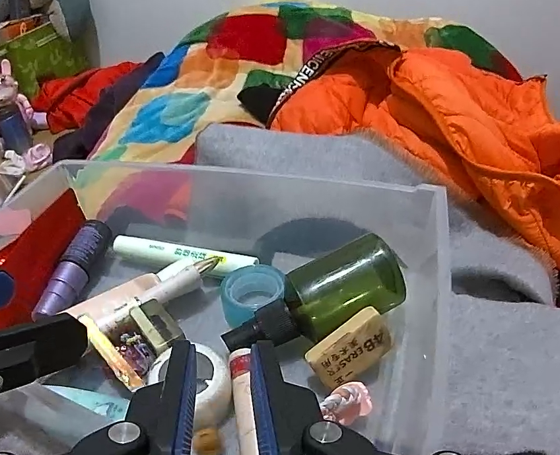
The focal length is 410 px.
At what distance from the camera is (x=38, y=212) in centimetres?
24.5

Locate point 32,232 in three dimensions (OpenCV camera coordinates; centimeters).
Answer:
(-16.0, 0.2, 23.2)

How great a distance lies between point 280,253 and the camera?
0.250 meters

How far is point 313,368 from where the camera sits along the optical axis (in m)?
0.181

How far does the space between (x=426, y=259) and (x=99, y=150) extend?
0.585m

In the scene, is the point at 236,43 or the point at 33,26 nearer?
the point at 236,43

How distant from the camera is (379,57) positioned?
16.87 inches

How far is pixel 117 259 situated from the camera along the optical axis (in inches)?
10.95

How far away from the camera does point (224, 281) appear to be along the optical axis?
23.3 cm

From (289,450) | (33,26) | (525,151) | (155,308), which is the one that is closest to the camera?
(289,450)

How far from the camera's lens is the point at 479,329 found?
20.8cm

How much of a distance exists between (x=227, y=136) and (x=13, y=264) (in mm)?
221

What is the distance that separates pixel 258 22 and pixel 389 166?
53.1 cm

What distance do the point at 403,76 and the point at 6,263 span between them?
394 mm

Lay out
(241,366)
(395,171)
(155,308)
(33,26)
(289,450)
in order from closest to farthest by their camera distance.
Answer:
(289,450) < (241,366) < (155,308) < (395,171) < (33,26)

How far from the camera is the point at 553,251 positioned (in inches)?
13.58

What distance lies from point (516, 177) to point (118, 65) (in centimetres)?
113.1

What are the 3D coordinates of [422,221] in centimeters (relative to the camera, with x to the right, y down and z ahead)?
(7.6, -0.4, 20.8)

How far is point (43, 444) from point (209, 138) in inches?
11.45

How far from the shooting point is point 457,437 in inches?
6.44

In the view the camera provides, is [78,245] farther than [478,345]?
Yes

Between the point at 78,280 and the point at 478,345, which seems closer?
the point at 478,345

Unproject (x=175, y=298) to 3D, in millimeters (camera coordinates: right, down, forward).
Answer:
(-65, 45, 248)
